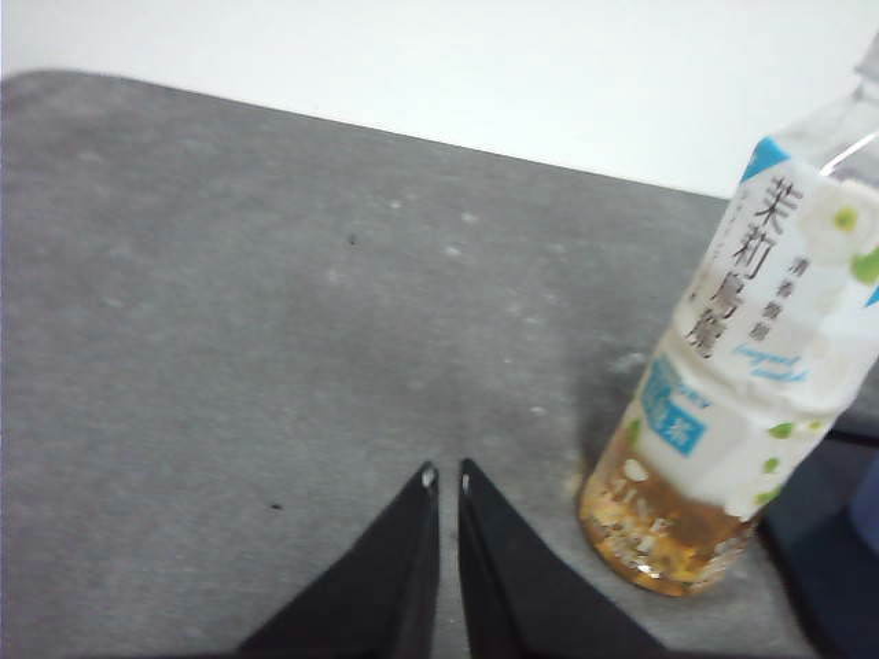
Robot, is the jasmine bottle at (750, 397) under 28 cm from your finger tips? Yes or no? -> Yes
